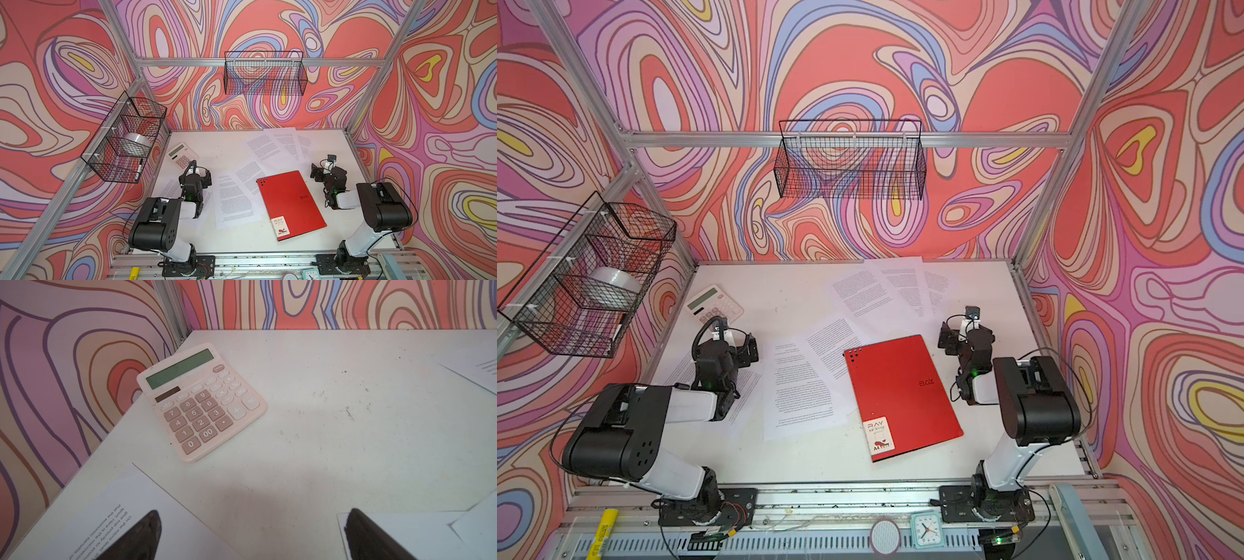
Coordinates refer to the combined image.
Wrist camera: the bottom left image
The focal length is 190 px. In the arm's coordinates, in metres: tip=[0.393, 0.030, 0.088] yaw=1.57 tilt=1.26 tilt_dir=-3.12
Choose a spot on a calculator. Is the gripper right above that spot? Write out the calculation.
Calculator: at (200, 401)
Where the gripper would land: (258, 558)
Error right in the picture ≈ -0.068 m
Error up in the picture ≈ 0.154 m
Picture right, in the arm's axes = (cos(yaw), sin(yaw)) = (cos(1.57), sin(1.57)) = (0.001, 1.000)
Picture up, in the arm's axes = (-sin(yaw), cos(yaw)) = (-1.000, 0.001)
Move = error right × picture right + error up × picture up = -0.068 × (0.001, 1.000) + 0.154 × (-1.000, 0.001) = (-0.154, -0.068) m
New position = tip + move = (0.393, 0.030) + (-0.154, -0.068) = (0.239, -0.038) m
Length of the move = √((-0.154)² + (-0.068)²) = 0.168 m
Lined up (within 0.02 m)? 0.168 ≥ 0.02, so no
